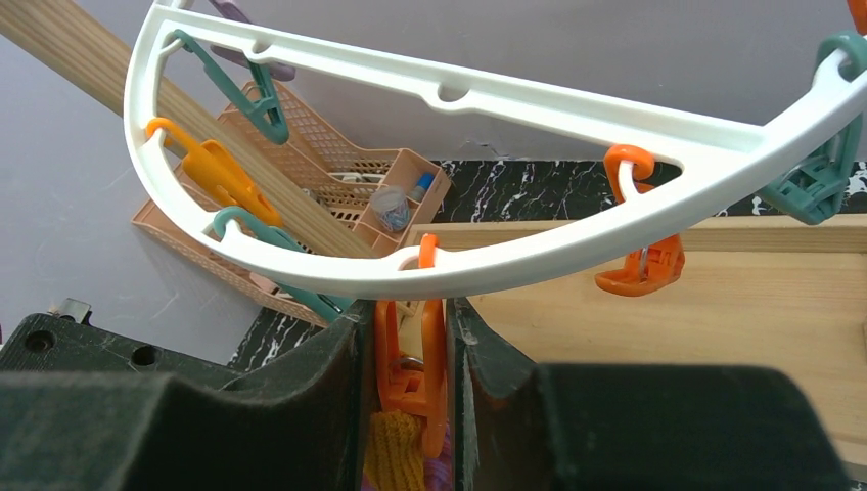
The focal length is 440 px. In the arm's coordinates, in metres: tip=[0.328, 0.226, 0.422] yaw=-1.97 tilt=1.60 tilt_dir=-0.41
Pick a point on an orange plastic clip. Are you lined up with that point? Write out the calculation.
Orange plastic clip: at (409, 389)
Going straight down, the gripper lands: below the picture
Gap right in the picture ≈ -0.004 m
Gap up in the picture ≈ -0.027 m (measured in the arm's xy plane; from this camera angle, the point appears above the landing spot)
Picture right, in the arm's axes = (cos(yaw), sin(yaw)) = (cos(-1.97), sin(-1.97)) = (-0.389, -0.921)
Picture up, in the arm's axes = (-sin(yaw), cos(yaw)) = (0.921, -0.389)
Move = gap right * picture right + gap up * picture up = -0.004 * (-0.389, -0.921) + (-0.027) * (0.921, -0.389) = (-0.023, 0.014) m
Target = tip + move = (0.328, 0.226) + (-0.023, 0.014) = (0.305, 0.240) m
Distance to move = sqrt((-0.023)^2 + 0.014^2) = 0.027 m
Lined up (within 0.02 m)? 0.027 >= 0.02, so no
